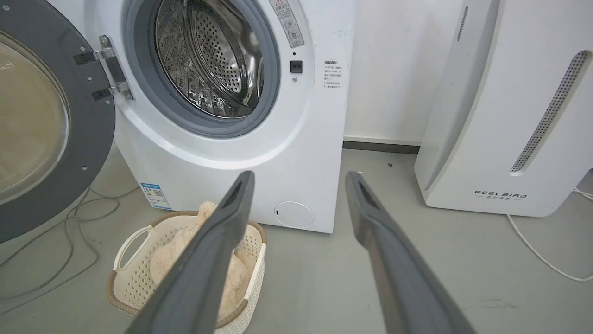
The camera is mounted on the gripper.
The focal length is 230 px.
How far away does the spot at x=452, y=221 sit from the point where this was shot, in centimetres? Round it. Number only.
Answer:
70
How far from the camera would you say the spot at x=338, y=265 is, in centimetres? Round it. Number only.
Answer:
61
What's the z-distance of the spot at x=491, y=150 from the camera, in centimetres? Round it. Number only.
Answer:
57
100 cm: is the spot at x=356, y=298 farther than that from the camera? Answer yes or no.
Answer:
no
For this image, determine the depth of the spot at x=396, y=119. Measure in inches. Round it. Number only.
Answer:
36
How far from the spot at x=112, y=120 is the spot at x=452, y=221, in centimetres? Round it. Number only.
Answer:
97
